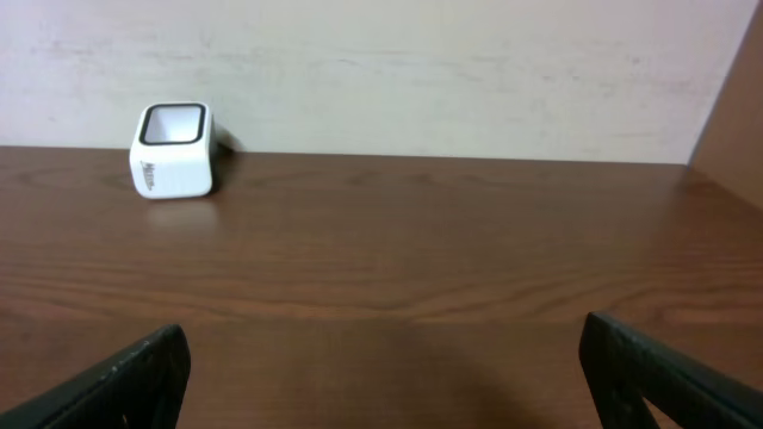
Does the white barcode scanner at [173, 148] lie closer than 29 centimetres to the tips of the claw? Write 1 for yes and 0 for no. 0
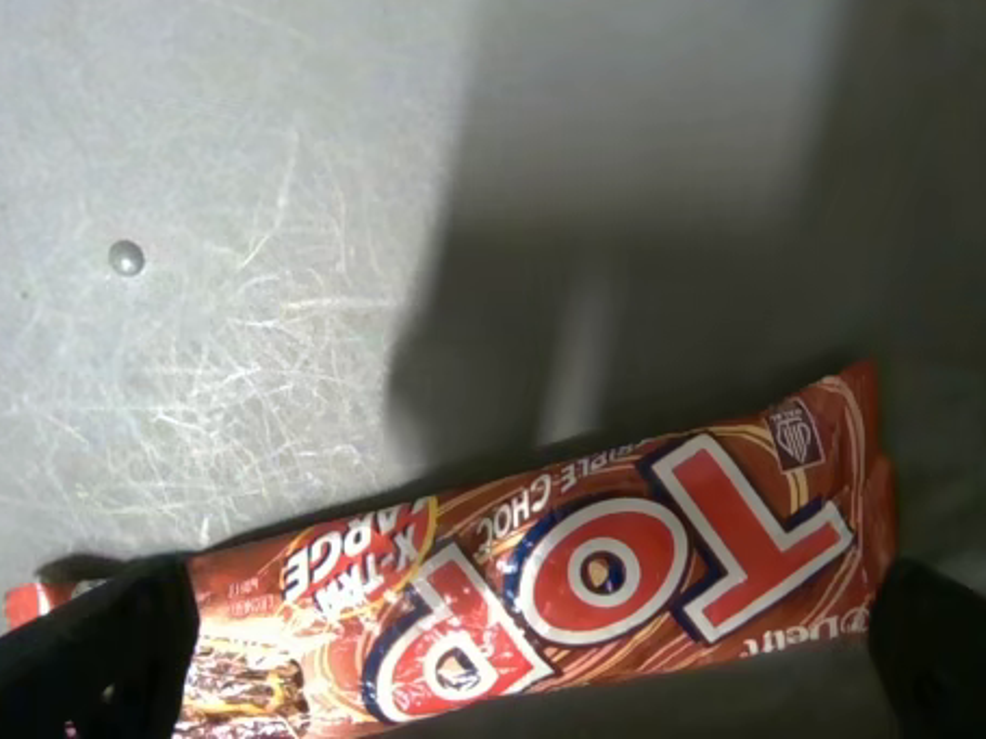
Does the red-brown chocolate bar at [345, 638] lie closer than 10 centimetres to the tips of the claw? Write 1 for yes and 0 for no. 1
